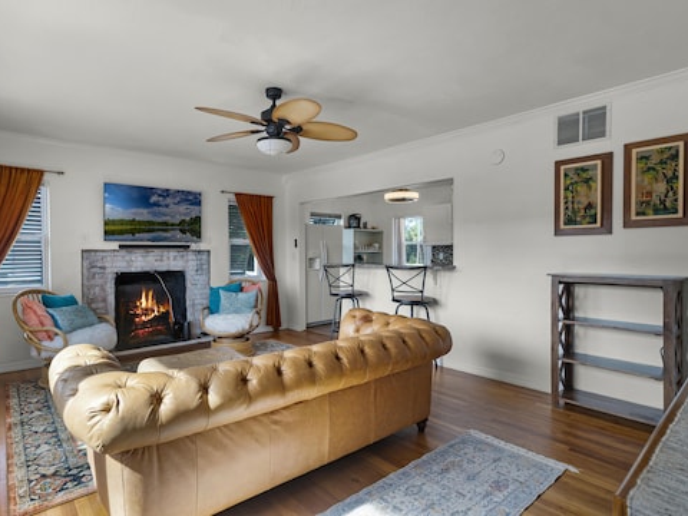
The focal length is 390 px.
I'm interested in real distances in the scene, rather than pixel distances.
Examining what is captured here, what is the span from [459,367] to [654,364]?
1.68 metres

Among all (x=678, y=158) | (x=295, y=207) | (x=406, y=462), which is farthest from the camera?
(x=295, y=207)

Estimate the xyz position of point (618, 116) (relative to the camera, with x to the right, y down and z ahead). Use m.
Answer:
(2.24, -1.16, 3.47)

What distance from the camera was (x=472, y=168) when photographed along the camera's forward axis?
435cm

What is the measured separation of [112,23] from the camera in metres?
2.10

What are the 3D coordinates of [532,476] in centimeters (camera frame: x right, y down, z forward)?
(108, 128, 240)

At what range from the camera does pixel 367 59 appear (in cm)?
269

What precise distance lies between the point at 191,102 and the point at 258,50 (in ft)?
3.65

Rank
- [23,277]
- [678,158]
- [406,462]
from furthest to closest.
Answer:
[23,277]
[678,158]
[406,462]

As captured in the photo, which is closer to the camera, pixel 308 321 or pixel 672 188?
pixel 672 188

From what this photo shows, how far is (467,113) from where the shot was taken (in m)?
3.85

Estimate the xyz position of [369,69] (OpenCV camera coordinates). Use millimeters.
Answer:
(167, -1361, 2842)

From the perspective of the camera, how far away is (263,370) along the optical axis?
1.82m

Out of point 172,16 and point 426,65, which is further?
point 426,65

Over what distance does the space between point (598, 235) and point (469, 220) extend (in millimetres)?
1178

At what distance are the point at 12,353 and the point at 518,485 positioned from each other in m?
4.98

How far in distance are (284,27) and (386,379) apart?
222 centimetres

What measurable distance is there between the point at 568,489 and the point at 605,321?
1699 mm

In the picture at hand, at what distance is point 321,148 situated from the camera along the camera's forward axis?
4.93 meters

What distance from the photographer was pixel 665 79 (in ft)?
10.6

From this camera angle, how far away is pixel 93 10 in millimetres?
1971

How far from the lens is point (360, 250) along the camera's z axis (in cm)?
804

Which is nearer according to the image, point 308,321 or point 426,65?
point 426,65
